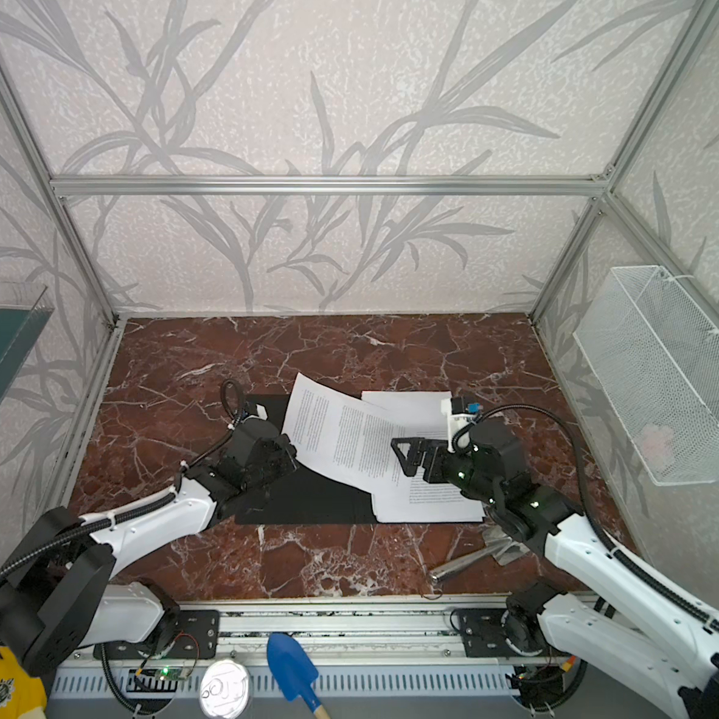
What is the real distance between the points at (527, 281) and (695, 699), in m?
0.967
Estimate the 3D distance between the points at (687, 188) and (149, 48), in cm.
98.9
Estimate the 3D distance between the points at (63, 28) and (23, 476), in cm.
83.2
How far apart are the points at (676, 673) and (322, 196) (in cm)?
94.9
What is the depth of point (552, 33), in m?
0.777
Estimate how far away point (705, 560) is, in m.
0.765
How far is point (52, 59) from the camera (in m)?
0.788
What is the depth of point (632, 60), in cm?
80.4
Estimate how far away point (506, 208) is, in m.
1.041
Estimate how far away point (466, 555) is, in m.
0.832
